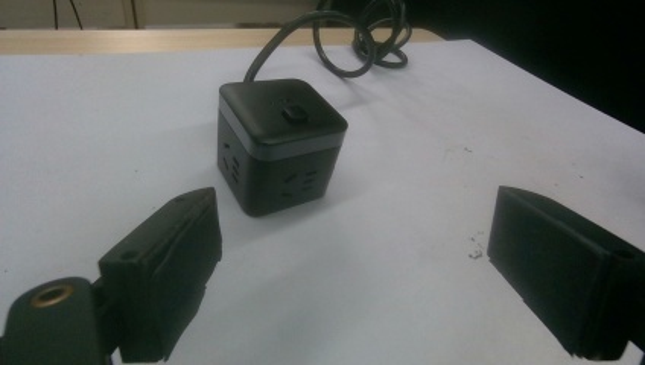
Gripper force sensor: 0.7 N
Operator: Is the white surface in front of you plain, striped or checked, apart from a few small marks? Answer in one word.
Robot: Plain
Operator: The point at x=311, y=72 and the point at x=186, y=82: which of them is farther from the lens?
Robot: The point at x=311, y=72.
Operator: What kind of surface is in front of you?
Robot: It is a flat, white tabletop or covering with a few small dark marks on it.
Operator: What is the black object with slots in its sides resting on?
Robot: On the white surface
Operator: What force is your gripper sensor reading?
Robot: My gripper force sensor reads 0.7 N.
